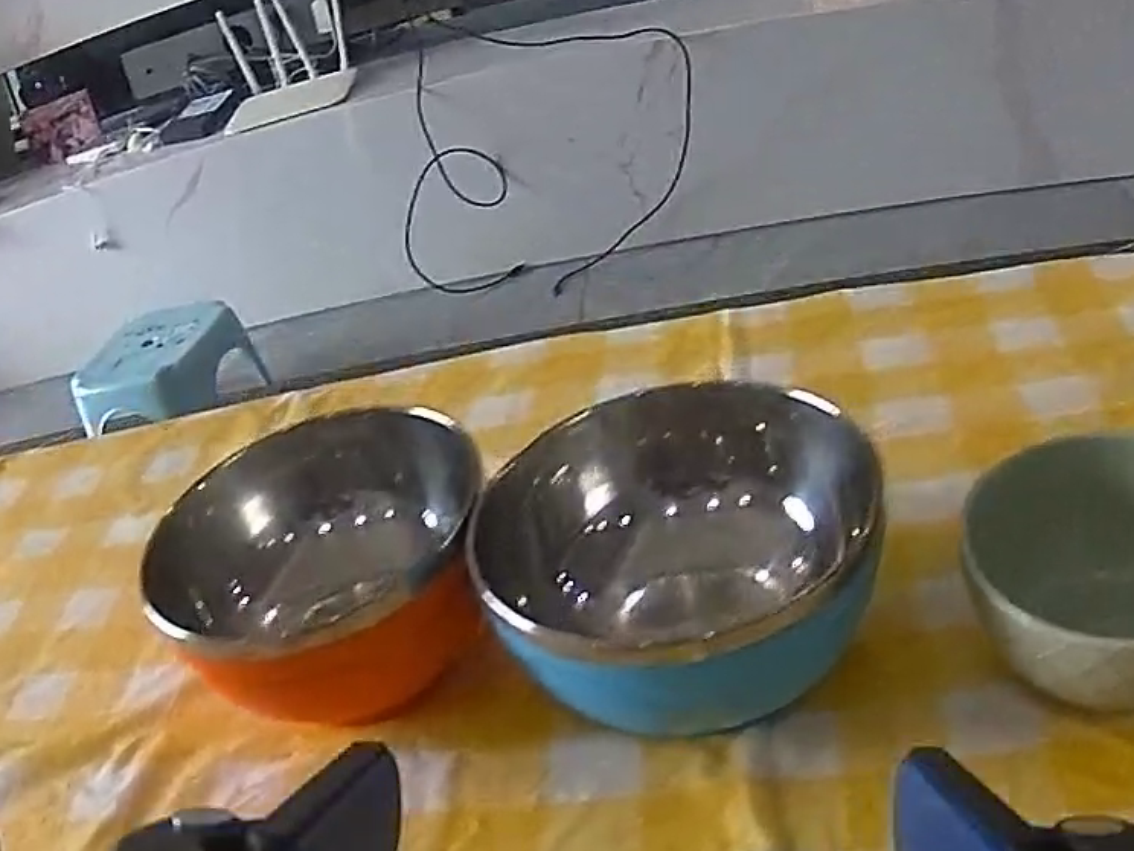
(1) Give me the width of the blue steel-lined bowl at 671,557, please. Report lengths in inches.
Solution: Maybe 4.5in.
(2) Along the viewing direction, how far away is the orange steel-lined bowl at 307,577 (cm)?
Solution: 37.5cm from the camera.
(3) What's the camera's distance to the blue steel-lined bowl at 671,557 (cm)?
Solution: The depth is 35.1cm.
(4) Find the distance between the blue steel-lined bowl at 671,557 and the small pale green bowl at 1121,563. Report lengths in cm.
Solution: About 14.0cm apart.
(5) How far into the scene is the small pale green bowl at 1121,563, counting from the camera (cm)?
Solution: Around 33.2cm.
